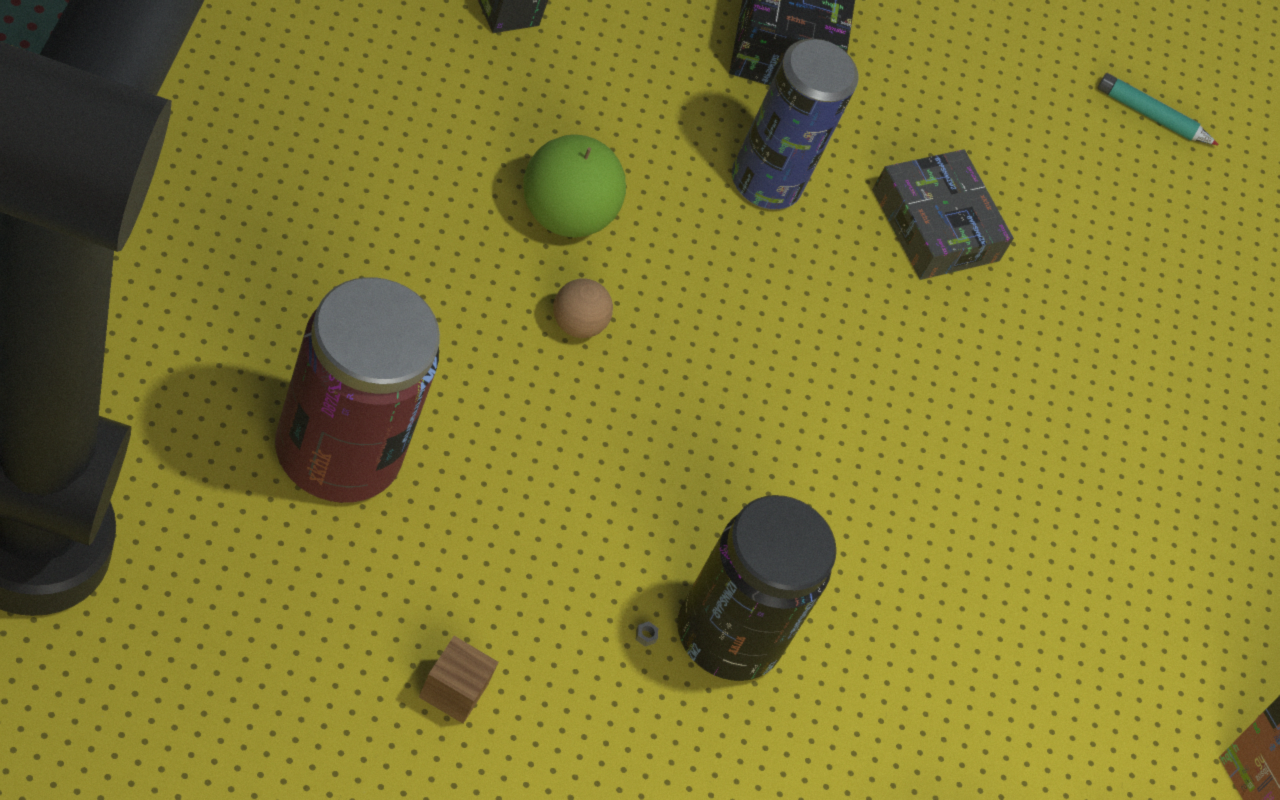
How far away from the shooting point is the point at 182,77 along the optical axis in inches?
77.59

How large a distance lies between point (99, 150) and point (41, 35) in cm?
151.7

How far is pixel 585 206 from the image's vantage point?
1.936 metres

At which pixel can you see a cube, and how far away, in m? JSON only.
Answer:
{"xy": [458, 679], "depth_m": 1.744}

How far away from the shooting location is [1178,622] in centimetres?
194.0

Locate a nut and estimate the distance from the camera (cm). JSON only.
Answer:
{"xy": [646, 628], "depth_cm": 183.0}

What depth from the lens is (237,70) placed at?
6.515 feet

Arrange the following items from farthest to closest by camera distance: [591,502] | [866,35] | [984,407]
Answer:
1. [866,35]
2. [984,407]
3. [591,502]

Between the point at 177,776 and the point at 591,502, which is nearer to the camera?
the point at 177,776

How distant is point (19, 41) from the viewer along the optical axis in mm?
2715

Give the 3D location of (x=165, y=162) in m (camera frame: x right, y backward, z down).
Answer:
(-0.317, -1.930, -0.159)

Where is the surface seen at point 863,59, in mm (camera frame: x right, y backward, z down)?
(165, -2137, -252)

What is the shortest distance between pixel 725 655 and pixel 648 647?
56mm

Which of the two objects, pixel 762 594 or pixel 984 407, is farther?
pixel 984 407

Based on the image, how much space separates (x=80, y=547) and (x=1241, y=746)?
0.748 m

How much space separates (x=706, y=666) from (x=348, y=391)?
293mm

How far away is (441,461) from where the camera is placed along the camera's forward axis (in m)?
1.861

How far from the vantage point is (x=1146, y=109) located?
2.169 m

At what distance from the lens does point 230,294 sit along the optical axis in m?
1.888
